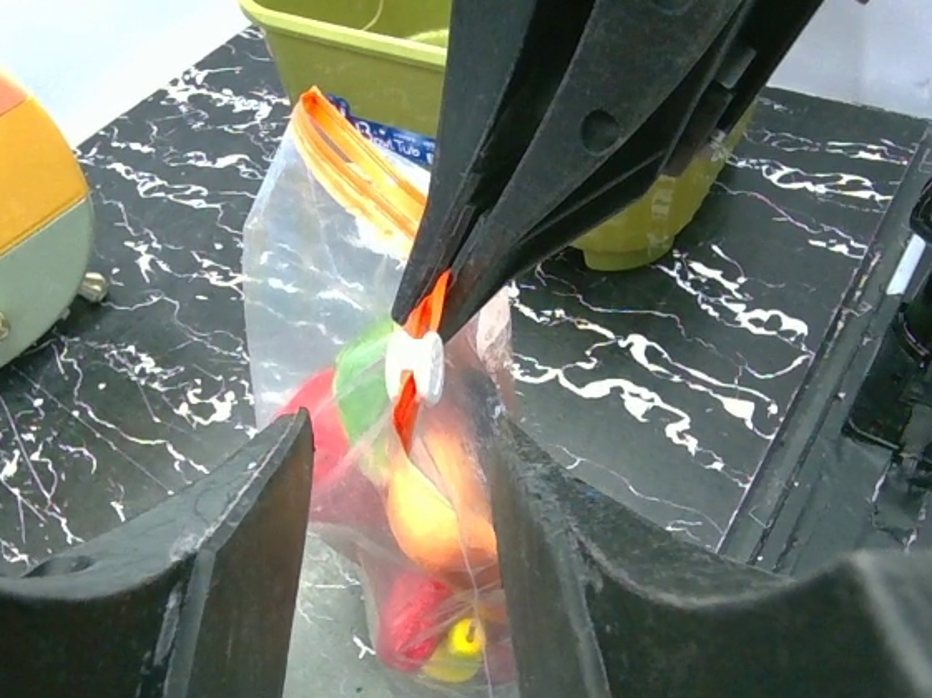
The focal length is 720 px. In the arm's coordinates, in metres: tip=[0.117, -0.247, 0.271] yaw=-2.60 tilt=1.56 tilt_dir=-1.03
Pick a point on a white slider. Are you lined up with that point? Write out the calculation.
White slider: at (412, 354)
Going straight down, the gripper lands at: (398, 436)
Offset right in the picture ≈ 0.004 m
Offset up in the picture ≈ 0.014 m
Picture right, in the arm's axes = (cos(yaw), sin(yaw)) = (cos(-2.60), sin(-2.60)) = (-0.857, -0.516)
Picture up, in the arm's axes = (-sin(yaw), cos(yaw)) = (0.516, -0.857)
Move = offset right × picture right + offset up × picture up = 0.004 × (-0.857, -0.516) + 0.014 × (0.516, -0.857) = (0.004, -0.014) m
Target = tip + move = (0.117, -0.247) + (0.004, -0.014) = (0.121, -0.261) m
Length of the move = √(0.004² + (-0.014)²) = 0.015 m
Lined up (within 0.02 m)? 0.015 < 0.02, so yes
